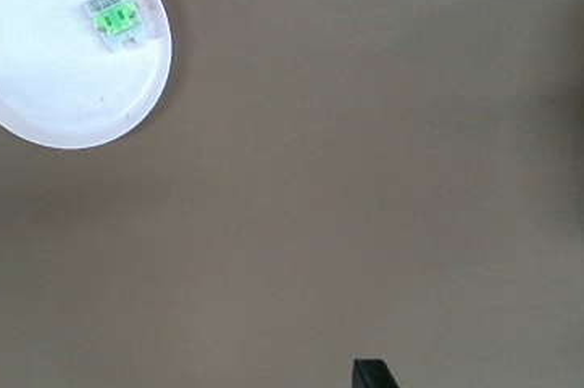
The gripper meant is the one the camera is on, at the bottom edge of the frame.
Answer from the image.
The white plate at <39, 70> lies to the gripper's left.
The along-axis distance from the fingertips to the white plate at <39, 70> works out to 40.2 cm.
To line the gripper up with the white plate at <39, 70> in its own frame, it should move 14.4 cm left and 9.0 cm up.
